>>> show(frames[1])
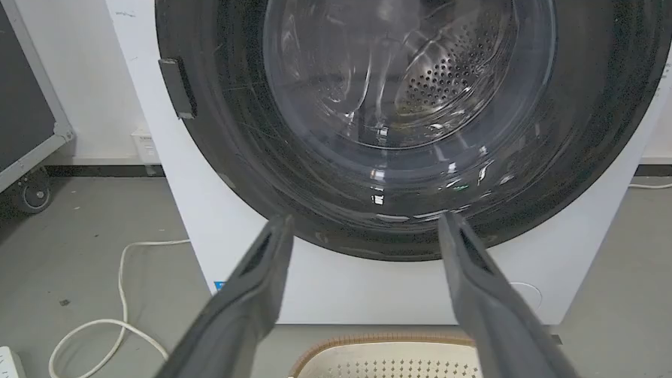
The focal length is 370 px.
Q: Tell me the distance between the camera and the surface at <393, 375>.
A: approx. 51.3 cm
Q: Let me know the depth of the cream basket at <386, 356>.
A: approx. 49.7 cm
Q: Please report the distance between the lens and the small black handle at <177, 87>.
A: approx. 38.6 cm
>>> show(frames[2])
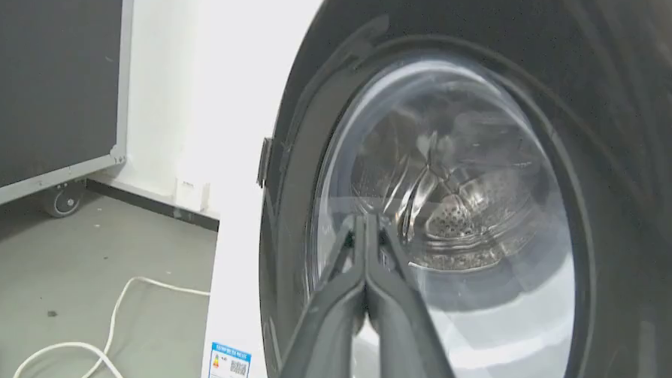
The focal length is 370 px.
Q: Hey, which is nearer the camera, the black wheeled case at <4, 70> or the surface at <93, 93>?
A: the black wheeled case at <4, 70>
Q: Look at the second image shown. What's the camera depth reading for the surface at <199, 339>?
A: approx. 78.3 cm
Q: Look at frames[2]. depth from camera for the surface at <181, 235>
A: approx. 116.4 cm
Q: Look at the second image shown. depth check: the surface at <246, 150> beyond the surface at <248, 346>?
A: no
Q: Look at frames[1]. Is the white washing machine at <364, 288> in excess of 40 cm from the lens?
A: yes
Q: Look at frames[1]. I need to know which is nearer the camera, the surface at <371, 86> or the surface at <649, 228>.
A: the surface at <371, 86>
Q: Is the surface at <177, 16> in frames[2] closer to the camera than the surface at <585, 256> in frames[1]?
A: no
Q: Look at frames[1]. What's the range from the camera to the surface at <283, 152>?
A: approx. 44.4 cm
